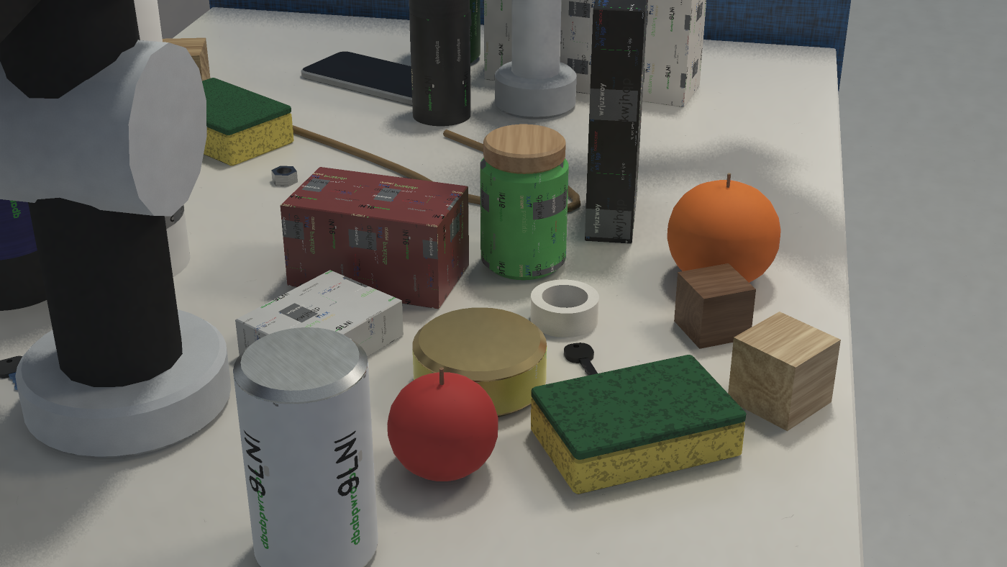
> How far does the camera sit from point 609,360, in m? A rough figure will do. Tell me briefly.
Roughly 0.87 meters.
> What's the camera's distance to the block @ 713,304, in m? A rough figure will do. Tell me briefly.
Looks like 0.87 meters.
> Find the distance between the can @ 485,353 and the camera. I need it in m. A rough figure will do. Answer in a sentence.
It's about 0.82 meters away.
